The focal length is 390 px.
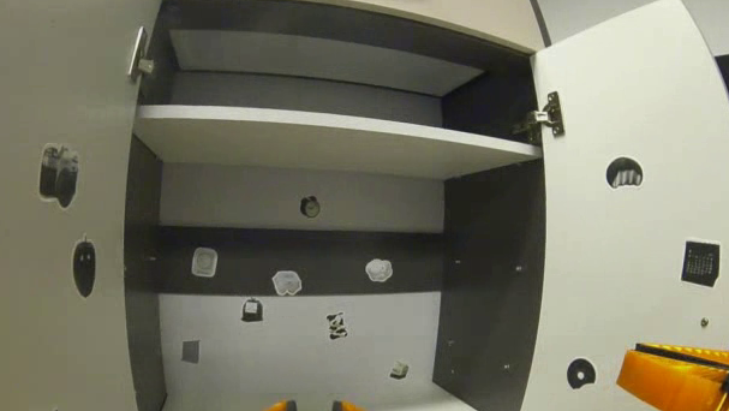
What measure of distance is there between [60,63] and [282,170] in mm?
472

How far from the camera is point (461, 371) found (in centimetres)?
58.3

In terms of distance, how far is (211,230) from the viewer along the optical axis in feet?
1.829

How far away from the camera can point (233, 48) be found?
0.474 metres

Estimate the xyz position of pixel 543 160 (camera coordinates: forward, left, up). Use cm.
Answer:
(45.2, -23.0, 6.8)

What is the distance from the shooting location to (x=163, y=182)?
0.529m

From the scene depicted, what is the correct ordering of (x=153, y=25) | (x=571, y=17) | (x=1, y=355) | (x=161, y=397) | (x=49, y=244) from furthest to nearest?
(x=571, y=17) → (x=161, y=397) → (x=153, y=25) → (x=49, y=244) → (x=1, y=355)

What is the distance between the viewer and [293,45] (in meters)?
0.476

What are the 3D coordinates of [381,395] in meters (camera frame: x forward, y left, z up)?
(0.610, -0.040, -0.384)

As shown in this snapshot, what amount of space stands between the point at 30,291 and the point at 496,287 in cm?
54.3

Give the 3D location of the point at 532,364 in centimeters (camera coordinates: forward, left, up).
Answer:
(41.8, -22.1, -22.1)

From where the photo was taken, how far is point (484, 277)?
563mm

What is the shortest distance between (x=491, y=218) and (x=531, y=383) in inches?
10.84

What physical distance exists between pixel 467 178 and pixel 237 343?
1.609 ft

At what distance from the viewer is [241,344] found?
22.30 inches

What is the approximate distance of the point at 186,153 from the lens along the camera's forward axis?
46.0 centimetres

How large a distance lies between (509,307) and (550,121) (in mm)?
285

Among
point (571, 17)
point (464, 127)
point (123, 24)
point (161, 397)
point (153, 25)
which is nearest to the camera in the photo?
point (123, 24)

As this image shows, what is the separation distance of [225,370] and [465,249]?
1.522 ft

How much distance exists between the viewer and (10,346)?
0.094 m

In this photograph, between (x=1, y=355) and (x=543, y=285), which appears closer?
(x=1, y=355)

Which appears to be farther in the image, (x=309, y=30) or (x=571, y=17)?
(x=571, y=17)

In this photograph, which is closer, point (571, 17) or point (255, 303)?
point (255, 303)
